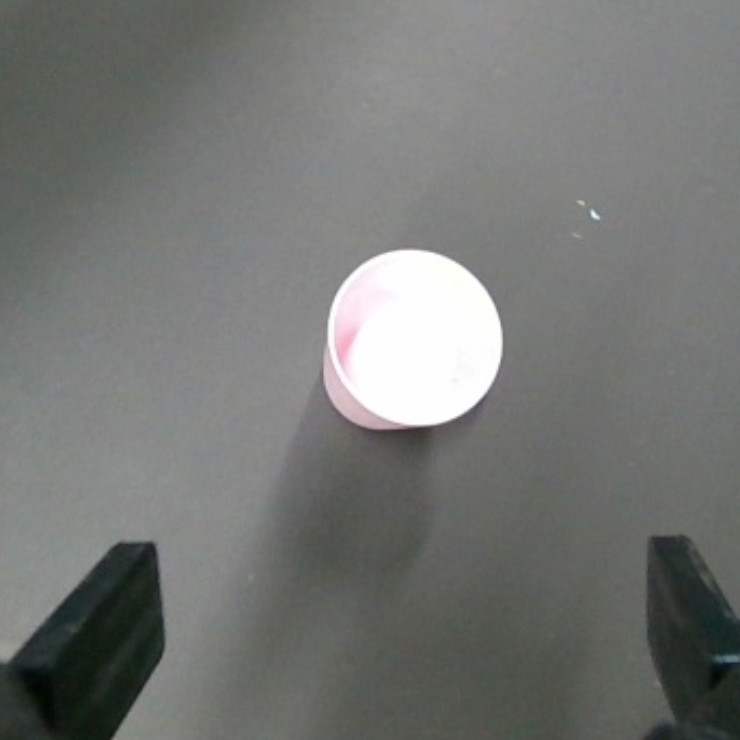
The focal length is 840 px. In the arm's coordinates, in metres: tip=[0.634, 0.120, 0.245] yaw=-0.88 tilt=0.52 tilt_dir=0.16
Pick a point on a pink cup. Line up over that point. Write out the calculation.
Pink cup: at (413, 354)
Where the gripper would land: (294, 593)
Gap right in the image ≈ 0.050 m
Gap up in the image ≈ 0.111 m
Image right, in the arm's axes = (cos(yaw), sin(yaw)) = (cos(-0.88), sin(-0.88)) = (0.637, -0.771)
Image up, in the arm's axes = (-sin(yaw), cos(yaw)) = (0.771, 0.637)
Move = gap right × image right + gap up × image up = 0.050 × (0.637, -0.771) + 0.111 × (0.771, 0.637) = (0.117, 0.032) m
Goal = tip + move = (0.634, 0.120) + (0.117, 0.032) = (0.751, 0.152) m
Distance to move = √(0.117² + 0.032²) = 0.121 m
Lined up to begin with (within 0.02 m)? 0.121 ≥ 0.02, so no
